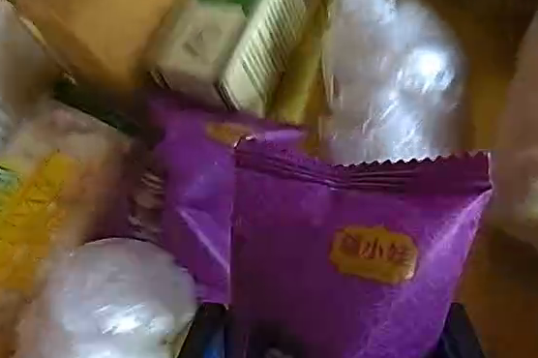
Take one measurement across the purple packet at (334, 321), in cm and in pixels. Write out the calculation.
Real size: about 3.9 cm
Edges: (232, 316), (442, 327)
Size in pixels = sqrt((442 - 232)^2 + (327 - 316)^2) = 210 px
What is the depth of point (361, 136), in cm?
16.4
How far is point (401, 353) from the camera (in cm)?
10.0
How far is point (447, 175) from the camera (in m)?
0.098
